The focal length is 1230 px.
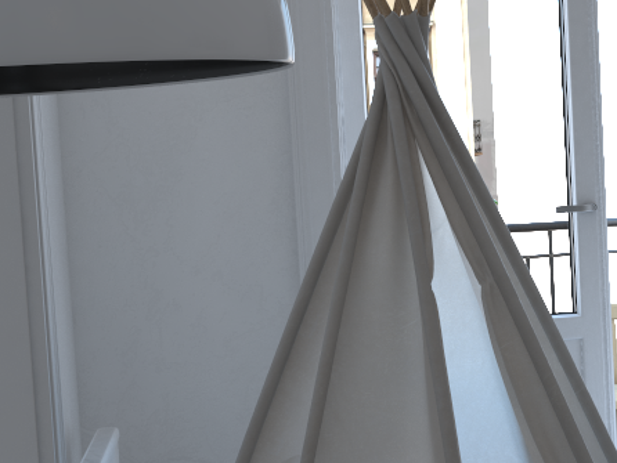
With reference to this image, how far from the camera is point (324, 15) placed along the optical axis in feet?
8.99

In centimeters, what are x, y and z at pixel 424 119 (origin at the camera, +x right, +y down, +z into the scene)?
(19, -19, 207)

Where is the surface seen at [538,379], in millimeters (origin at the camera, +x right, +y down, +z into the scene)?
(373, 240, 1967)

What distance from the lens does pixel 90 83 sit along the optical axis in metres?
0.52

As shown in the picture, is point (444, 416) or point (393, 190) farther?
point (393, 190)

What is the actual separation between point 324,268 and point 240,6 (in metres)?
1.78

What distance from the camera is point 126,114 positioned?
274cm

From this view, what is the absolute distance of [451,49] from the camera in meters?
2.94

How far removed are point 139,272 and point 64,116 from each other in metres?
0.38

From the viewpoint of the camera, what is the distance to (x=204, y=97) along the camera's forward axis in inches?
108

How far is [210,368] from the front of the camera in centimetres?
276

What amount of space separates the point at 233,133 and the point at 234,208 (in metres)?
0.17

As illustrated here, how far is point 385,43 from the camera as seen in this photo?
6.91 feet

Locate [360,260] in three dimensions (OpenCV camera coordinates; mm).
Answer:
(87, 49, 2057)

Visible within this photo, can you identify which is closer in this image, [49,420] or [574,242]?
[49,420]

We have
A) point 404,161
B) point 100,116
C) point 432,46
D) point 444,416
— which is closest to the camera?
point 444,416

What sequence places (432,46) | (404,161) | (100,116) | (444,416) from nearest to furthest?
1. (444,416)
2. (404,161)
3. (100,116)
4. (432,46)

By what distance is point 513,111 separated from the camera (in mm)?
2953

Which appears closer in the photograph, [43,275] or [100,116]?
[43,275]

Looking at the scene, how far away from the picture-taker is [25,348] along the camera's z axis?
1.92 m

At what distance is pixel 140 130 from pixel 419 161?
0.81 meters

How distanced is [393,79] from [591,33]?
1040mm

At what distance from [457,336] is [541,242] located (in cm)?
76
